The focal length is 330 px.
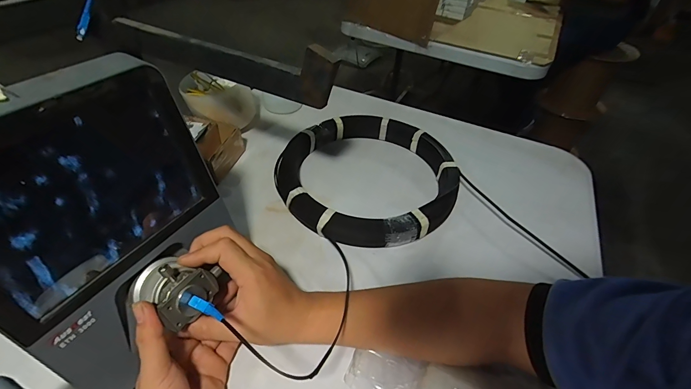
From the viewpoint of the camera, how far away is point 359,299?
368 mm

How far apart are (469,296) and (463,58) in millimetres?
953

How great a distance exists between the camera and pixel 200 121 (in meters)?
0.598

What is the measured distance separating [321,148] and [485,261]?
1.150 ft

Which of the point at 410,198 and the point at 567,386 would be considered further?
the point at 410,198

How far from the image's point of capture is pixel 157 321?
28.2cm

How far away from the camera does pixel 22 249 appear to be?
240 mm

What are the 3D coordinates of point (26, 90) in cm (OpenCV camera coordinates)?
(-22.4, -7.3, 23.3)

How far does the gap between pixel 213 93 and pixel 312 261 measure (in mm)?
348

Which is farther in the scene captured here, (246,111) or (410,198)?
(246,111)

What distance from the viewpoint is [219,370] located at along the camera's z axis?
1.121ft

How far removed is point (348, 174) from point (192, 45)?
12.37 inches

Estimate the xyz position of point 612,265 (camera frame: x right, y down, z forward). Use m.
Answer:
(1.473, 0.393, 1.836)

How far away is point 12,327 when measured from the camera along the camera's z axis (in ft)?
0.787

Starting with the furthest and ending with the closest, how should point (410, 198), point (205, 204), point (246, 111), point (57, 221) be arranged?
point (246, 111)
point (410, 198)
point (205, 204)
point (57, 221)

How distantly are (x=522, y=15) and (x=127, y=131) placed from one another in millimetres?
1600

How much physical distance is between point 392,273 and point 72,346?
13.76 inches

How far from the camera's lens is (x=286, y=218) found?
20.31 inches

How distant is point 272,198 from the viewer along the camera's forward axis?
54.0cm

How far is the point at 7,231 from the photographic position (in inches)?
9.13

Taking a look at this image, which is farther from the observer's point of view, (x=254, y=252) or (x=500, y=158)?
(x=500, y=158)

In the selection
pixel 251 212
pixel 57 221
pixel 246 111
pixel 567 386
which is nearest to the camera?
pixel 57 221

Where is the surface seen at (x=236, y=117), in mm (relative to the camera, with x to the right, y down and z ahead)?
(-203, -144, 619)
